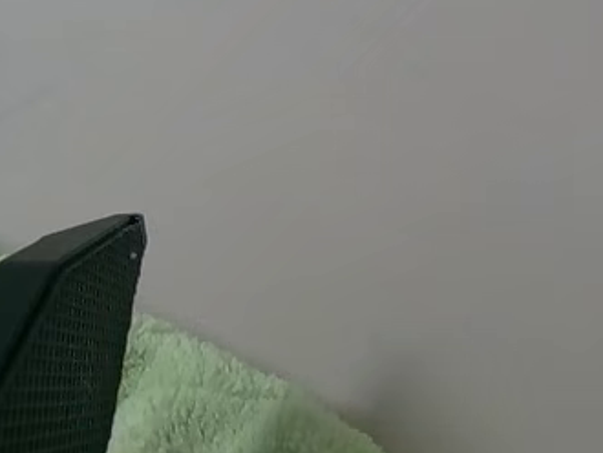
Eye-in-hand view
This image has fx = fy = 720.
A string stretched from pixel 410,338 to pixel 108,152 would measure 3.5 inches.
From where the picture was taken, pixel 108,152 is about 7.1 inches away.
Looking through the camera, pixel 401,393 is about 5.5 inches away.
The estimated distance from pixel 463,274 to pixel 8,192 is 4.3 inches.
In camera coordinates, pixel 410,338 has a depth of 5.7 inches.
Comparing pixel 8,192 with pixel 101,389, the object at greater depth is pixel 8,192.
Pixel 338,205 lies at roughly 6.5 inches from the camera.
